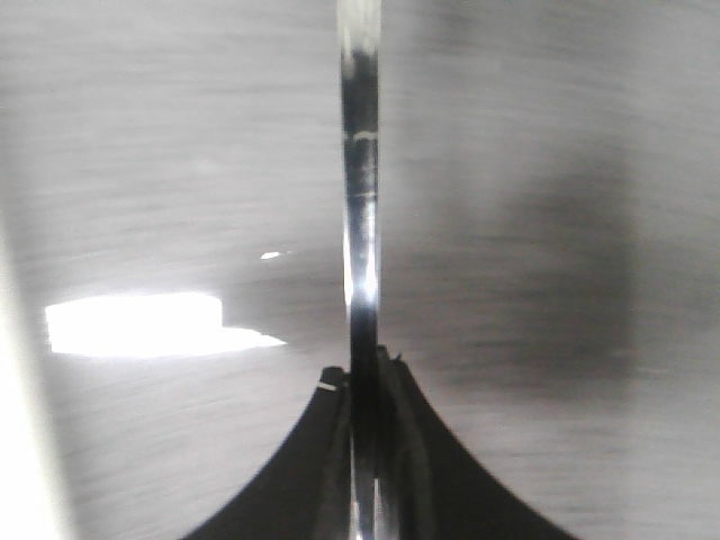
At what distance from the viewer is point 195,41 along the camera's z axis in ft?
0.501

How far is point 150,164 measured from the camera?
15.8 cm

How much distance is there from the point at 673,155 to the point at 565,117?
31 mm

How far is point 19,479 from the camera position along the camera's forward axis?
17.2 cm

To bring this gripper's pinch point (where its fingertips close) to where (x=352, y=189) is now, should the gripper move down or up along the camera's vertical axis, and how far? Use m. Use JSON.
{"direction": "up", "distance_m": 0.046}

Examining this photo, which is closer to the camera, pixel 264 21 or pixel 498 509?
pixel 498 509

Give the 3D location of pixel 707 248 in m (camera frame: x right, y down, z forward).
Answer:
(0.098, -0.002, 0.156)

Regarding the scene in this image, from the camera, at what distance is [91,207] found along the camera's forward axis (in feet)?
0.526

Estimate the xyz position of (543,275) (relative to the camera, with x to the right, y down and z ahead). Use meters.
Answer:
(0.053, 0.005, 0.158)

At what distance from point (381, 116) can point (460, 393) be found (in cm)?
8.3

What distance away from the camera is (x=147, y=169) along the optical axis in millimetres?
158

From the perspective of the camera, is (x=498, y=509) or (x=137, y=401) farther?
(x=137, y=401)

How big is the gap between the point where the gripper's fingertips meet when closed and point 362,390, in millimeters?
18

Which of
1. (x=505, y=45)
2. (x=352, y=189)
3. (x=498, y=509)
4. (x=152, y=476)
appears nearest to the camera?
(x=498, y=509)

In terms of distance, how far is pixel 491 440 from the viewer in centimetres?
16.6

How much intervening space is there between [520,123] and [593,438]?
0.094 meters

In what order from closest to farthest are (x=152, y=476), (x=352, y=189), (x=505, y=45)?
(x=352, y=189)
(x=505, y=45)
(x=152, y=476)

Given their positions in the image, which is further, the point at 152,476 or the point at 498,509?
the point at 152,476

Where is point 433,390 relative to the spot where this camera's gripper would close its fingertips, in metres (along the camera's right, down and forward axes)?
(0.020, 0.008, 0.048)

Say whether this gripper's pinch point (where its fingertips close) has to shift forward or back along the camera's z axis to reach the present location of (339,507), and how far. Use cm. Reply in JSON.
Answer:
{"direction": "back", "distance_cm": 5.0}

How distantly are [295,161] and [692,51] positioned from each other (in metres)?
0.111

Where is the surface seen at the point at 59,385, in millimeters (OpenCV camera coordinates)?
(-89, 38, 167)

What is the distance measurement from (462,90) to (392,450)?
0.105 meters

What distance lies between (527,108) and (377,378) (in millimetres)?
90

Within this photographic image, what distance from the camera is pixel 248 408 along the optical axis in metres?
0.167

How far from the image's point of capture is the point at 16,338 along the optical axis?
16.5cm

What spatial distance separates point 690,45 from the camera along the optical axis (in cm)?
14.8
